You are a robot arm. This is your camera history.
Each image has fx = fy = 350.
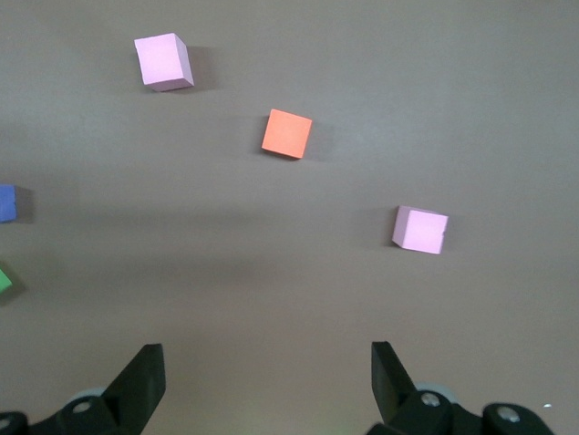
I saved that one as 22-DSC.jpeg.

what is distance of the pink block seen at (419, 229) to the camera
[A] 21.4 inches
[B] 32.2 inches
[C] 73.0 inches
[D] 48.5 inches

A

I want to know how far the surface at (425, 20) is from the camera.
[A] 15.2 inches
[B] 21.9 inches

B

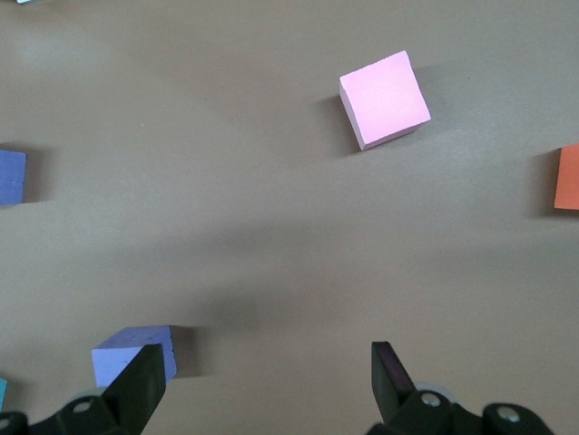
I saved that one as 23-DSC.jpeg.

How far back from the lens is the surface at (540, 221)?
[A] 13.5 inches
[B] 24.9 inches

A

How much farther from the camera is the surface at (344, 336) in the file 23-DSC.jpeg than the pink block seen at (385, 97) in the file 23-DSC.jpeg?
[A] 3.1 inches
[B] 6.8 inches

A

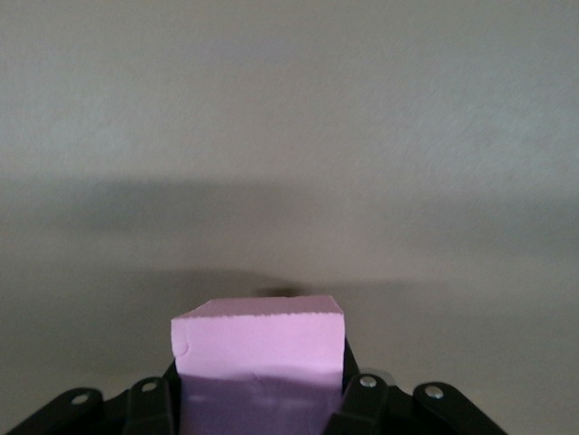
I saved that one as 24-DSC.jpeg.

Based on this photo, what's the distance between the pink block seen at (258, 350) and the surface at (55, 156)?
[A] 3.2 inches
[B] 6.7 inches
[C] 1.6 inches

B

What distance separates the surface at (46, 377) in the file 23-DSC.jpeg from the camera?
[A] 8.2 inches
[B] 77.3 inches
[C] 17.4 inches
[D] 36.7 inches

C

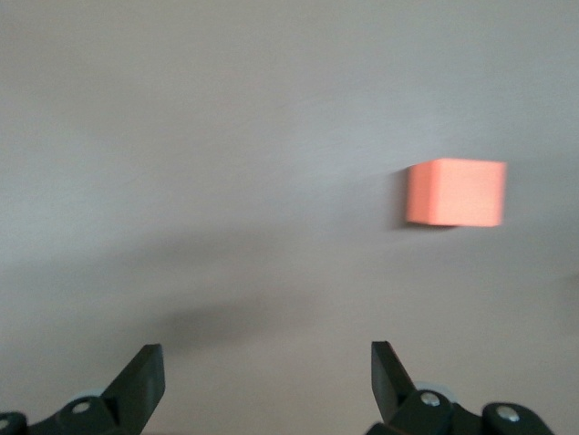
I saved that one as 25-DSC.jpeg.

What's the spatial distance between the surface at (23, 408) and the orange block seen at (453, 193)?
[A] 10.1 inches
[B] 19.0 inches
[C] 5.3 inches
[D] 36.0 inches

B

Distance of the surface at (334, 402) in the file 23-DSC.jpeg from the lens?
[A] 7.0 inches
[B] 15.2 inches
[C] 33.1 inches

B

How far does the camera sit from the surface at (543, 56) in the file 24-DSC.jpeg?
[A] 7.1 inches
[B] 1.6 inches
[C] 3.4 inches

A

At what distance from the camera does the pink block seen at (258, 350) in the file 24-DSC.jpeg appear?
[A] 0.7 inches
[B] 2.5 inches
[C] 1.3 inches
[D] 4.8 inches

D

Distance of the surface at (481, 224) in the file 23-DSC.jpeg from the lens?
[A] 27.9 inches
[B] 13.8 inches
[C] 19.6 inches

B

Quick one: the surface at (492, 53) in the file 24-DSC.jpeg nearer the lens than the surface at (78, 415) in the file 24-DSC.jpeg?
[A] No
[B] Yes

A

